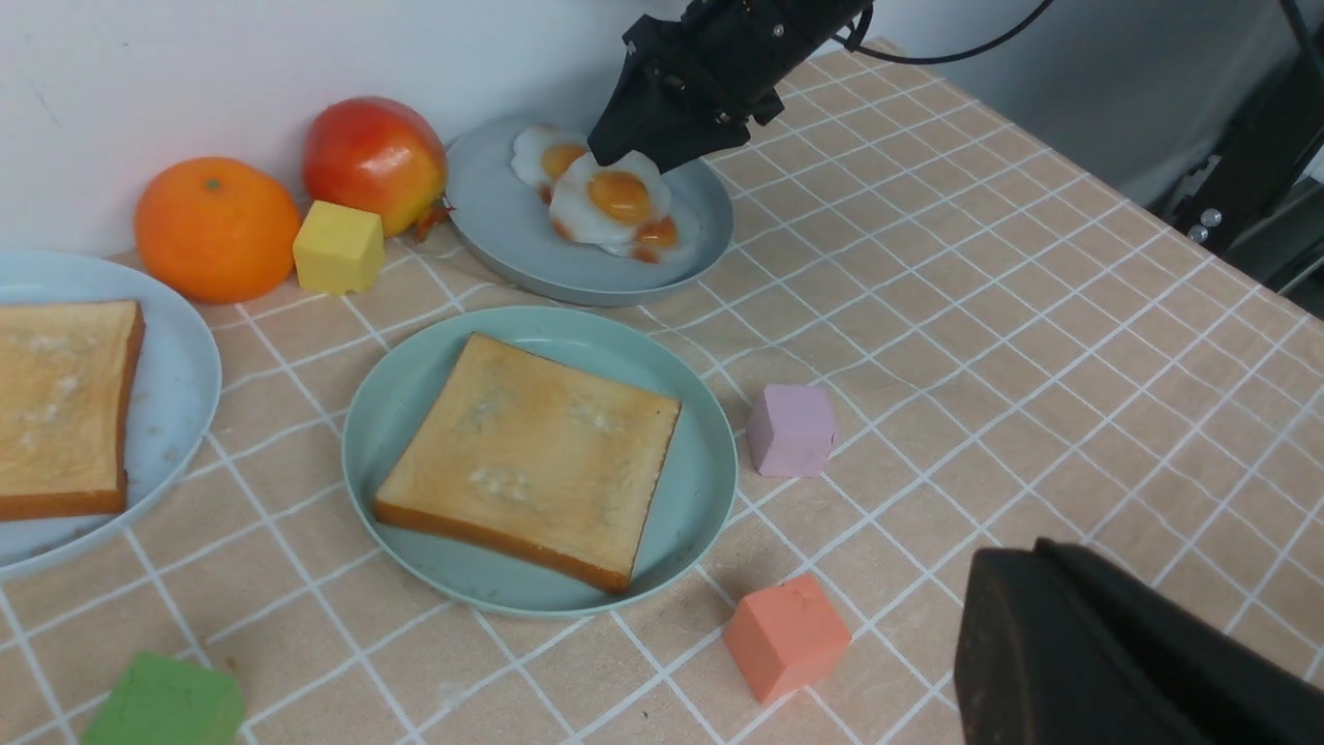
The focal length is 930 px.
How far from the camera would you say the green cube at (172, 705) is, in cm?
It's about 32.7 centimetres away.
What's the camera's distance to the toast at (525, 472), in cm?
Estimated at 43.6 centimetres.
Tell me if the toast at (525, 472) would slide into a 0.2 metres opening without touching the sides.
yes
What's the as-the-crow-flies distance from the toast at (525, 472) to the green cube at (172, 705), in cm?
Close to 16.8 centimetres.
